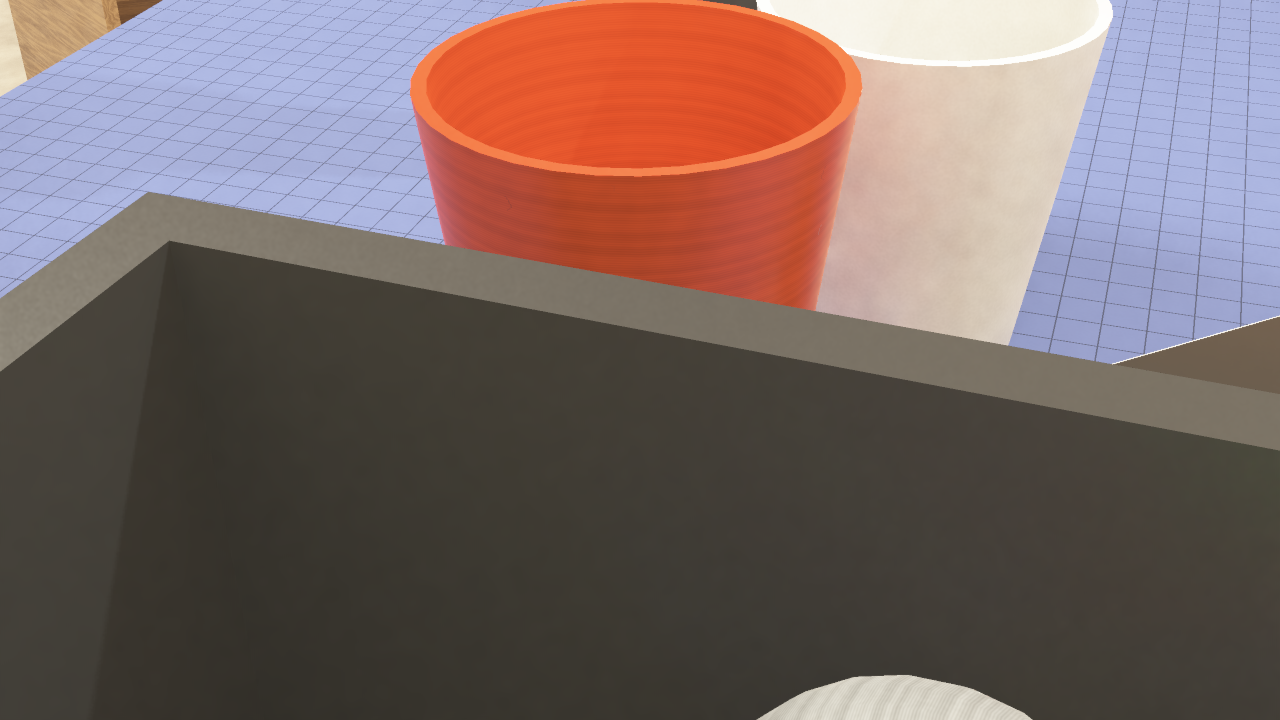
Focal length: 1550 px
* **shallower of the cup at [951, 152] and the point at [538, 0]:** cup at [951, 152]
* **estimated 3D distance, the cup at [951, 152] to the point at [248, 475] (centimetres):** 18.5
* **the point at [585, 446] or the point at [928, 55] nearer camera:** point at [585, 446]
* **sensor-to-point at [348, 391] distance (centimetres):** 20.7
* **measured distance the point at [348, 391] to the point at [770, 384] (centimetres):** 6.0
